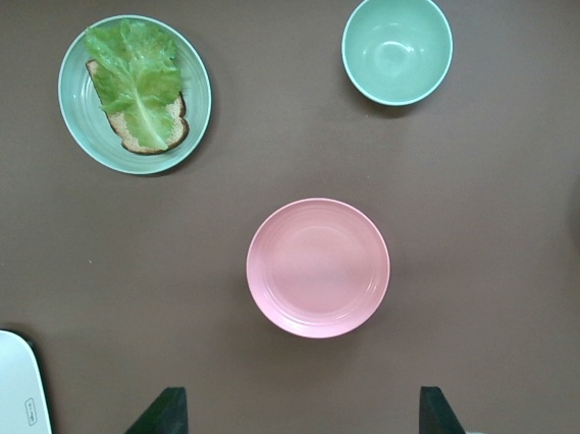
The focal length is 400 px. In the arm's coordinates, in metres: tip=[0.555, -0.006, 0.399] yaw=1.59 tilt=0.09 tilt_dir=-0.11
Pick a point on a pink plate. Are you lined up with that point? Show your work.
Pink plate: pixel (318, 258)
Going straight down, the gripper lands at: (325, 241)
Error right in the picture ≈ -0.010 m
Error up in the picture ≈ -0.025 m
Picture right, in the arm's axes = (cos(yaw), sin(yaw)) = (cos(1.59), sin(1.59)) = (-0.019, 1.000)
Picture up, in the arm's axes = (-sin(yaw), cos(yaw)) = (-1.000, -0.019)
Move = error right × picture right + error up × picture up = -0.010 × (-0.019, 1.000) + (-0.025) × (-1.000, -0.019) = (0.025, -0.010) m
New position = tip + move = (0.555, -0.006) + (0.025, -0.010) = (0.580, -0.016) m
Length of the move = √(0.025² + (-0.010)²) = 0.027 m
Lined up (within 0.02 m)? 0.027 ≥ 0.02, so no
